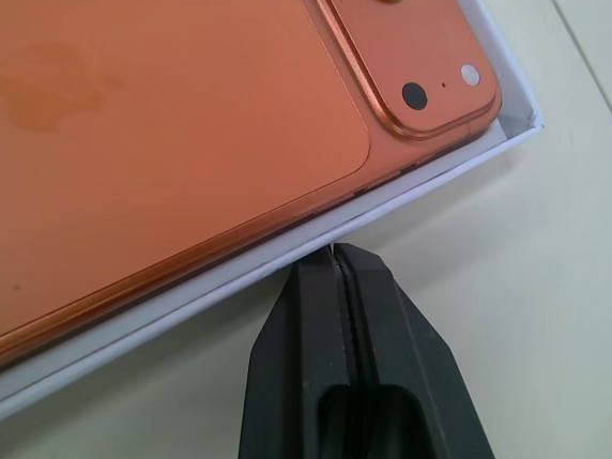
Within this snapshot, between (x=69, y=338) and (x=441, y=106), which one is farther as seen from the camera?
(x=441, y=106)

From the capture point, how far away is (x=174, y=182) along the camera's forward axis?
0.076 metres

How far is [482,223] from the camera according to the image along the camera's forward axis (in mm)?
128

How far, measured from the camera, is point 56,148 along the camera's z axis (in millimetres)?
72

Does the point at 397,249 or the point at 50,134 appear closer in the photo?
the point at 50,134

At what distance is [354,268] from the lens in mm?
78

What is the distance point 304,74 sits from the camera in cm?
8.8

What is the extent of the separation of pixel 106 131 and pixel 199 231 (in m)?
0.025

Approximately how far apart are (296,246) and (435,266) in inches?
2.05

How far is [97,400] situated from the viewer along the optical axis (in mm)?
83

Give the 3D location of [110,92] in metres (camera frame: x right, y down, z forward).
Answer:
(-0.036, -0.025, 0.076)

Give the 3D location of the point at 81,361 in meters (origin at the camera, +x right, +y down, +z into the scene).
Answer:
(-0.038, 0.022, 0.069)

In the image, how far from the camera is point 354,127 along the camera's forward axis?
0.089 meters

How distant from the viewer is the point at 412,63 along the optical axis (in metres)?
0.097

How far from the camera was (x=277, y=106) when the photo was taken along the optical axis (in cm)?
8.4

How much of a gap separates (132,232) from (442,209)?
8.6 cm

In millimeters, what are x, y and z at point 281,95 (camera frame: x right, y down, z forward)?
(-5, -27, 85)

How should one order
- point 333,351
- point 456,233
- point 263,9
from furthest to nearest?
point 456,233
point 263,9
point 333,351

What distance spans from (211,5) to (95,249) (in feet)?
0.176

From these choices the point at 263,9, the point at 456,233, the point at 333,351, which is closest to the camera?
the point at 333,351

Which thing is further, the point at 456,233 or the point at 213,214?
the point at 456,233

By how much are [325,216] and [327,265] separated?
0.012 meters

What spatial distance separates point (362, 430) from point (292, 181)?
1.77 inches
